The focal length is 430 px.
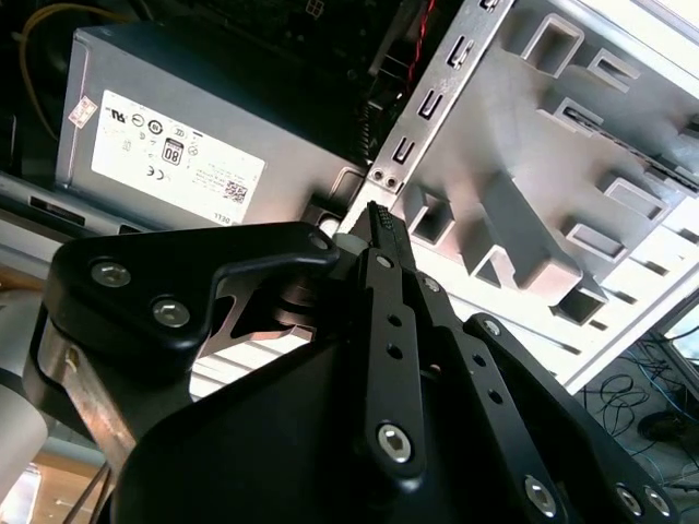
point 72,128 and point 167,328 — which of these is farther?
point 72,128

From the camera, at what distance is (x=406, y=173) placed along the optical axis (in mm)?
192

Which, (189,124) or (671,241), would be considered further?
(671,241)

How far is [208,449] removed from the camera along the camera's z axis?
0.060 m

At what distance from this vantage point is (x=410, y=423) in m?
0.069

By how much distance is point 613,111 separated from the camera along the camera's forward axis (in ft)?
1.086

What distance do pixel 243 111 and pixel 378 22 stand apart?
15.6 cm

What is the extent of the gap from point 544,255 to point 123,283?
228 mm

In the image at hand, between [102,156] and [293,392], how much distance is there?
0.187m

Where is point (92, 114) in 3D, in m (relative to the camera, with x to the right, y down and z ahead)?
(-0.118, -0.067, 0.197)

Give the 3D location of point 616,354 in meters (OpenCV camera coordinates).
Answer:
(0.295, 0.105, 0.472)

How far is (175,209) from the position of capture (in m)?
0.221

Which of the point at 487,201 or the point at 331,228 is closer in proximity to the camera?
the point at 331,228

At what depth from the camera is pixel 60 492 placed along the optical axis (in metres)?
0.859

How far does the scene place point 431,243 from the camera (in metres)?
0.354

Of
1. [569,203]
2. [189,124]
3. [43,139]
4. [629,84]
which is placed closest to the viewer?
[189,124]

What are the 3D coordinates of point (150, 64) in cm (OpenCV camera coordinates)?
(-8.6, -8.4, 18.6)

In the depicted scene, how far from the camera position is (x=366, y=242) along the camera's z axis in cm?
14.1

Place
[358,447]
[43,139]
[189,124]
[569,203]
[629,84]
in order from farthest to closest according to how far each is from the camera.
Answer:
[569,203], [629,84], [43,139], [189,124], [358,447]

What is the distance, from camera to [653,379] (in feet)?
5.290

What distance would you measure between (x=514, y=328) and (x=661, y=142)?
0.214 meters

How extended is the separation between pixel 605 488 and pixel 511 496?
0.026m

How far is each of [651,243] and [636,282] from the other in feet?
0.142
